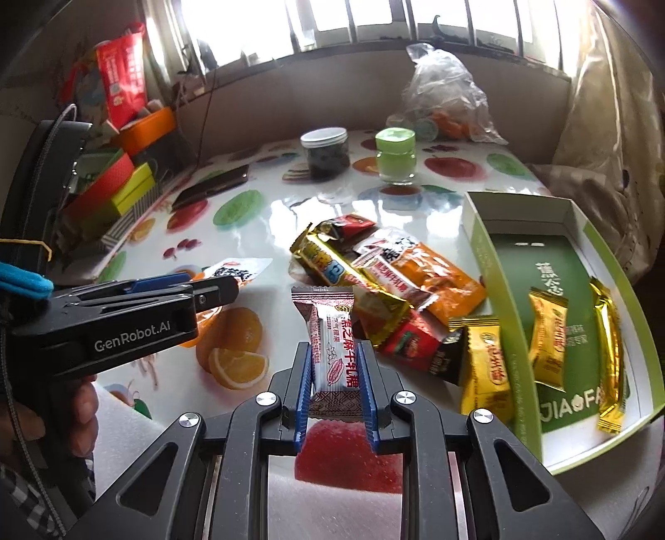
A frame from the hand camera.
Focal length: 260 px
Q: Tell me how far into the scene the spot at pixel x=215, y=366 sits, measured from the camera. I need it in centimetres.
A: 18.2 centimetres, roughly.
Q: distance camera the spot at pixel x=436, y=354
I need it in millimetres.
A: Somewhere near 137 millimetres.
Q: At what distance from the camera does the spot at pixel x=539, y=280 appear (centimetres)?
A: Approximately 17.0 centimetres.
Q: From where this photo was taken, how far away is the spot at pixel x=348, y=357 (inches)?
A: That's 4.3 inches.
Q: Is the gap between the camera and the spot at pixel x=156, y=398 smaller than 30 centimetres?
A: yes
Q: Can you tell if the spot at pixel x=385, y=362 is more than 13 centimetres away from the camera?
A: yes
